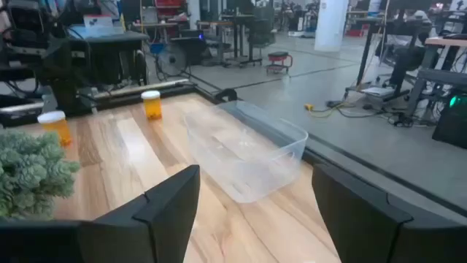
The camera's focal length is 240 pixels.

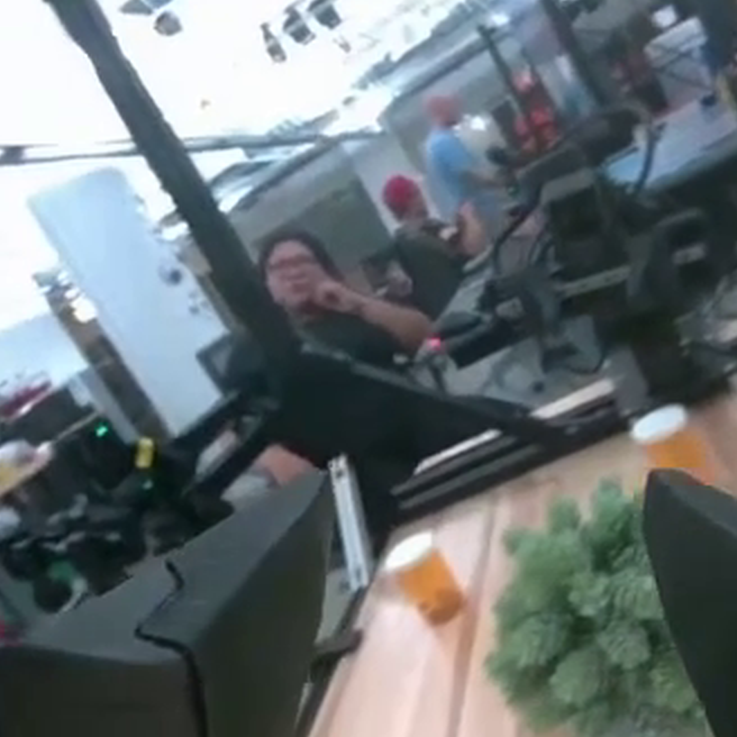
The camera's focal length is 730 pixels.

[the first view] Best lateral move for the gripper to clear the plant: right.
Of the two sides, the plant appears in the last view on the right.
